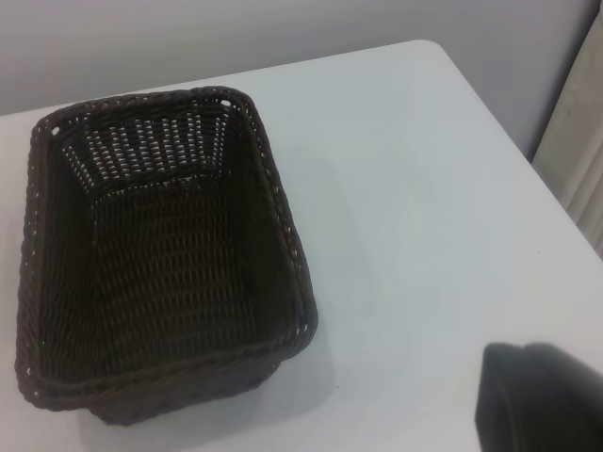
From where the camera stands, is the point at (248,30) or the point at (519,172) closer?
The point at (519,172)
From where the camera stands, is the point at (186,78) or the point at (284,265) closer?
The point at (284,265)
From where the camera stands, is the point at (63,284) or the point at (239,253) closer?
The point at (63,284)
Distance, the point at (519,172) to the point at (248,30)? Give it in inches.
Approx. 15.6 inches
